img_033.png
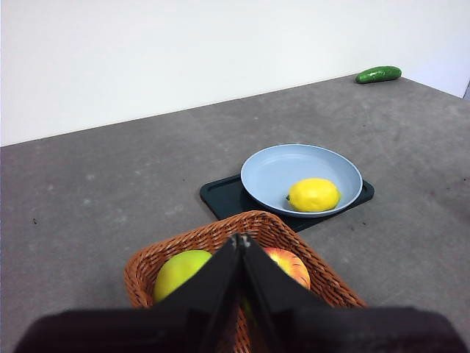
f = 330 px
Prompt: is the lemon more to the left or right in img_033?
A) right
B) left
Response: A

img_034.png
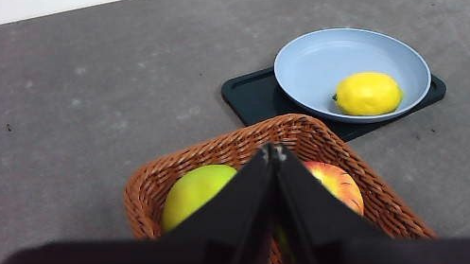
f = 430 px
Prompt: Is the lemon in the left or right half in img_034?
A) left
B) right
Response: B

